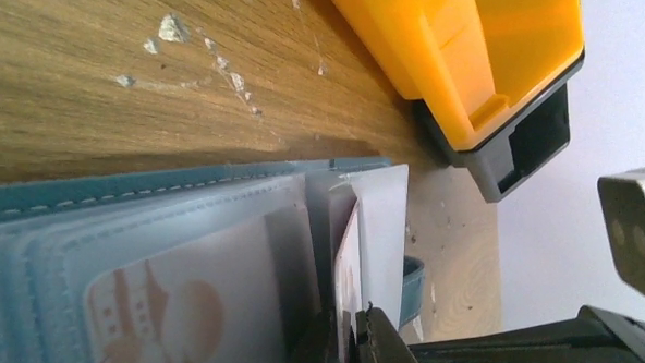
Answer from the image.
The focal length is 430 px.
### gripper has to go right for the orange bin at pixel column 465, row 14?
Yes

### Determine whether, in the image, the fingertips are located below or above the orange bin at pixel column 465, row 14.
Below

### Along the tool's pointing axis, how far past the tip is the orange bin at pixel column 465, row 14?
Roughly 6.0 cm

